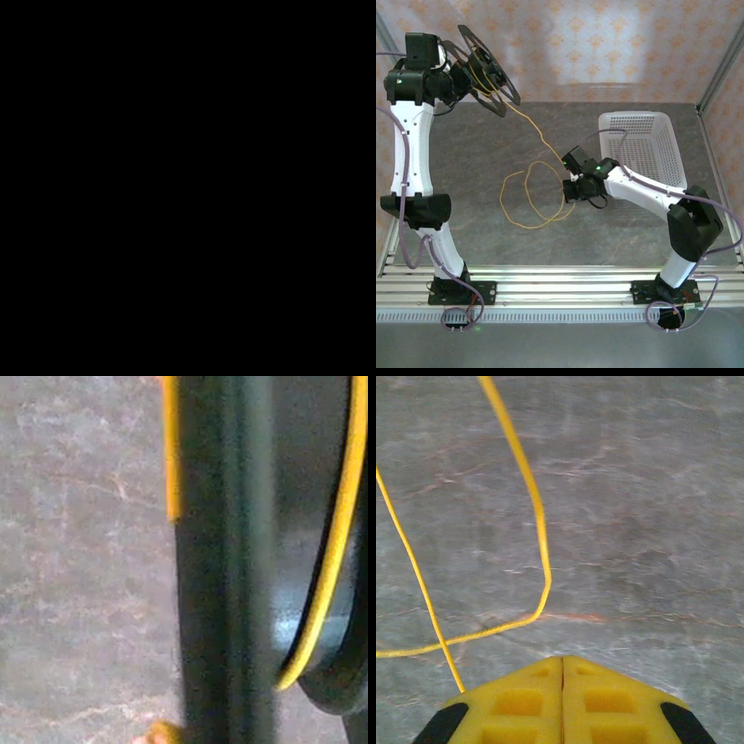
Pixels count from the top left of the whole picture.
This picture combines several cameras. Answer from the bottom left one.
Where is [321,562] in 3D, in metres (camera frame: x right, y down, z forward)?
(0.020, 0.000, 0.096)

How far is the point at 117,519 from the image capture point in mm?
509

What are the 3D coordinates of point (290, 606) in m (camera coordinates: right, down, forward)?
(0.016, 0.007, 0.098)

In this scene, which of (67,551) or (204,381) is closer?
(204,381)

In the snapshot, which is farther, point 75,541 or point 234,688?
point 75,541

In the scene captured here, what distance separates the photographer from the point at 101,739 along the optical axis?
1.552 ft

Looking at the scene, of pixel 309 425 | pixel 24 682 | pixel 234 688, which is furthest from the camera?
pixel 24 682

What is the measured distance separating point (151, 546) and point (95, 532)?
46mm

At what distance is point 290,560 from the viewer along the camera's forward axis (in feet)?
0.310

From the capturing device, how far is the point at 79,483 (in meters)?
0.499

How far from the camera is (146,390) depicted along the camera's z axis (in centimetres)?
54.1

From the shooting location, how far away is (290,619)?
99 mm

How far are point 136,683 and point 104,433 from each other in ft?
0.623

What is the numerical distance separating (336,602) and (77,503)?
41.1 cm

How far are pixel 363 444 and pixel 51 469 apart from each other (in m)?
0.420

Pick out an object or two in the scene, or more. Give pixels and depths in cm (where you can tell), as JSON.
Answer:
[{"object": "yellow cable", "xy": [356, 417]}, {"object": "spool", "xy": [221, 502], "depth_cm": 4.1}]

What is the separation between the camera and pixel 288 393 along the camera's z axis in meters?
0.089

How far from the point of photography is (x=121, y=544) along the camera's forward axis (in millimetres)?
508
